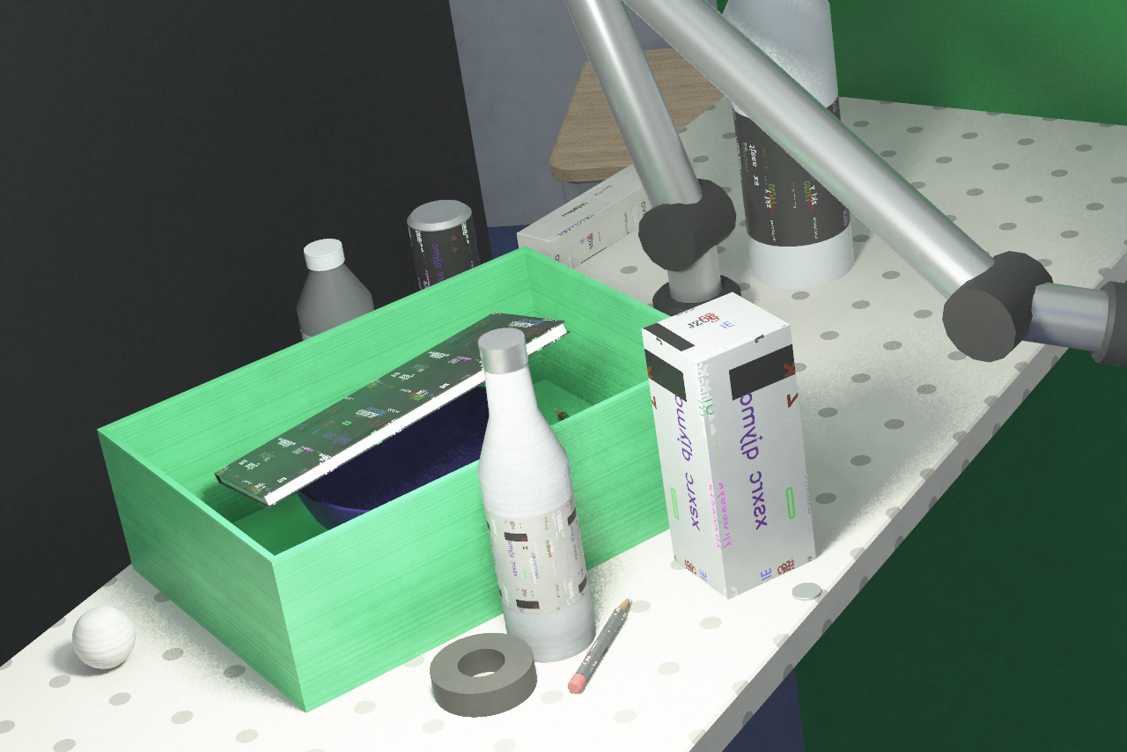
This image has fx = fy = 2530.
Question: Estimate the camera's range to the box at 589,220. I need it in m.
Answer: The box at 589,220 has a depth from the camera of 2.23m.

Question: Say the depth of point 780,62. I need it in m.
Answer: The range from the camera to point 780,62 is 2.04m.

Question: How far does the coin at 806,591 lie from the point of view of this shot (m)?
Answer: The coin at 806,591 has a depth from the camera of 1.73m.

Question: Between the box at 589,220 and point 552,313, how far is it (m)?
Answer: The distance from point 552,313 to the box at 589,220 is 0.25m.

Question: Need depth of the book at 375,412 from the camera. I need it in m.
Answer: Seen from the camera, the book at 375,412 lies at a depth of 1.78m.

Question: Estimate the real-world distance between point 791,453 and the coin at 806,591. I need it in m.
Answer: In the real scene, point 791,453 and the coin at 806,591 are separated by 0.10m, point to point.

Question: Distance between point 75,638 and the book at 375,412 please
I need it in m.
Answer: Point 75,638 and the book at 375,412 are 0.26m apart.

